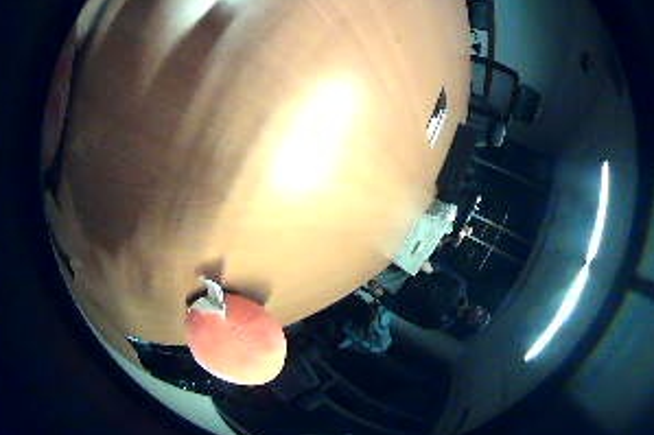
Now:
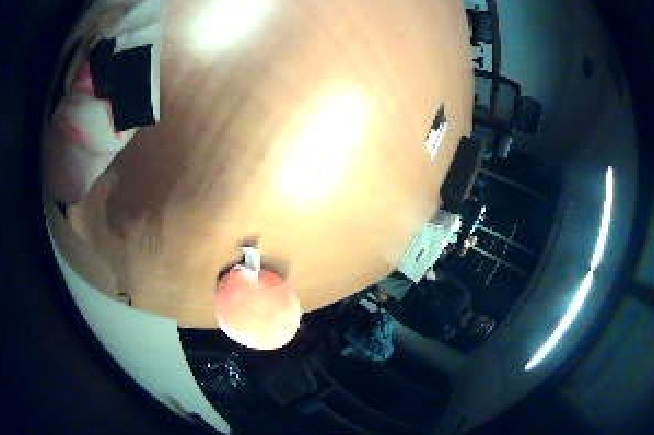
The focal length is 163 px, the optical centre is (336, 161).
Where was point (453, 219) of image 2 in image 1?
[449, 209]
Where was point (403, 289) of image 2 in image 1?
[400, 281]
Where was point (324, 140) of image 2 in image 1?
[300, 131]
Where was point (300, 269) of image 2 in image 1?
[283, 288]
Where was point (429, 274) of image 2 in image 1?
[426, 266]
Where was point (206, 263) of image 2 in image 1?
[171, 291]
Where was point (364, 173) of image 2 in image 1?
[357, 171]
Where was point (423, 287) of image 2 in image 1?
[419, 279]
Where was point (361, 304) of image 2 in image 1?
[358, 296]
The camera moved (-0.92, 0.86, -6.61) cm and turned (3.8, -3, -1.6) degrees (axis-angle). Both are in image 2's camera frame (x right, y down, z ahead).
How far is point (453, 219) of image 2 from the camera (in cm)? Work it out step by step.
Match in image 1: (449, 209)
Lens distortion: too large to triangulate
Depth ≈ 95.4 cm
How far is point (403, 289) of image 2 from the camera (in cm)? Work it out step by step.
Match in image 1: (400, 281)
Lens distortion: too large to triangulate
Depth ≈ 105.0 cm
